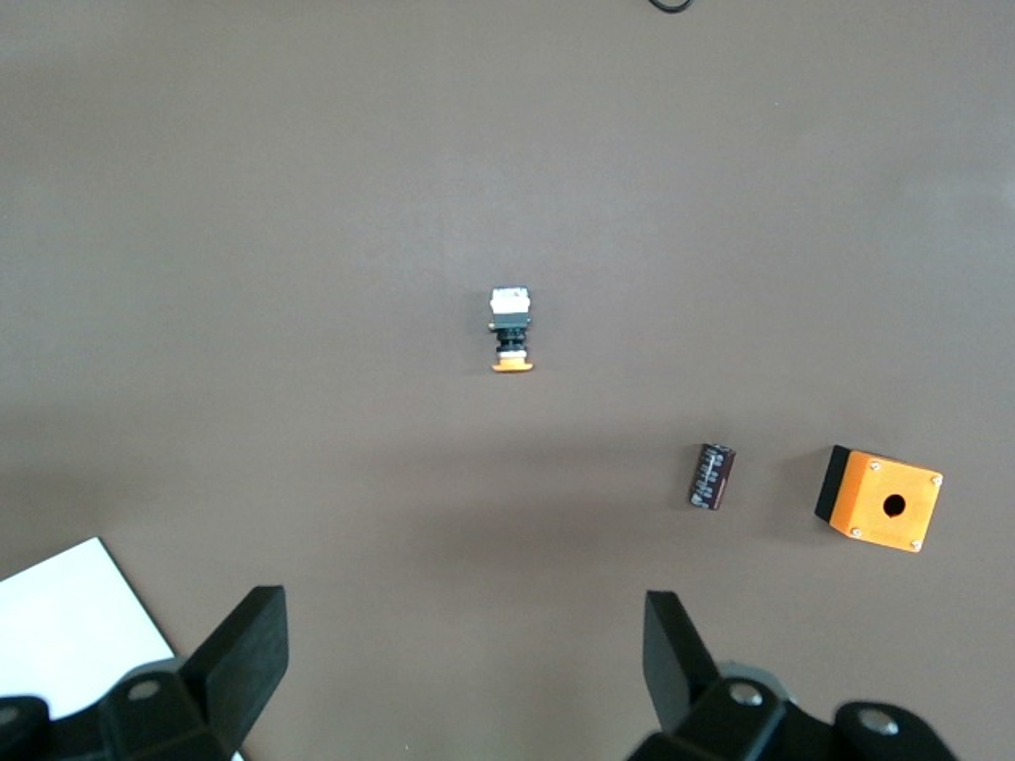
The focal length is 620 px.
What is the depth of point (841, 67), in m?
0.582
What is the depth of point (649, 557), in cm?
63.7
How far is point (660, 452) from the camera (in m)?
0.625
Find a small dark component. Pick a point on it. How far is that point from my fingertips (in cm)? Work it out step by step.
Where the fingertips would meet: at (471, 606), depth ≈ 16.4 cm
Small dark component: at (714, 468), depth ≈ 60.0 cm
Forward = object depth - fingertip depth = 60.0 - 16.4 = 43.6 cm
Right of the fingertips ≈ 21.0 cm
Down from the fingertips ≈ 2.4 cm
Distance = sqrt(forward^2 + right^2 + down^2) = sqrt(43.6^2 + 21.0^2 + 2.4^2) = 48.5 cm
